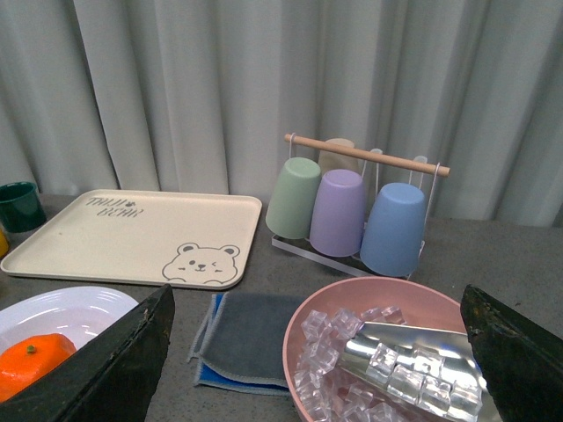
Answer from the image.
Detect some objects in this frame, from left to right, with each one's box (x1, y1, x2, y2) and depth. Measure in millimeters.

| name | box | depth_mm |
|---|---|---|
| beige bear tray | [0, 190, 262, 289] | 614 |
| white plate | [0, 287, 138, 353] | 442 |
| orange persimmon | [0, 333, 77, 403] | 332 |
| green cup | [0, 182, 47, 233] | 626 |
| green cup | [266, 157, 321, 239] | 509 |
| cup rack | [272, 133, 450, 277] | 549 |
| pink bowl | [282, 276, 465, 422] | 375 |
| clear ice cube | [301, 309, 332, 341] | 350 |
| purple cup | [310, 169, 367, 257] | 461 |
| clear ice cube | [331, 309, 362, 339] | 351 |
| metal ice scoop | [337, 323, 501, 422] | 321 |
| blue cup | [360, 183, 427, 277] | 429 |
| clear ice cube | [361, 307, 386, 323] | 373 |
| clear ice cube | [366, 342, 398, 386] | 307 |
| clear ice cube | [382, 305, 406, 324] | 371 |
| clear ice cube | [387, 365, 425, 404] | 292 |
| clear ice cube | [413, 345, 445, 378] | 304 |
| clear ice cube | [417, 375, 451, 417] | 280 |

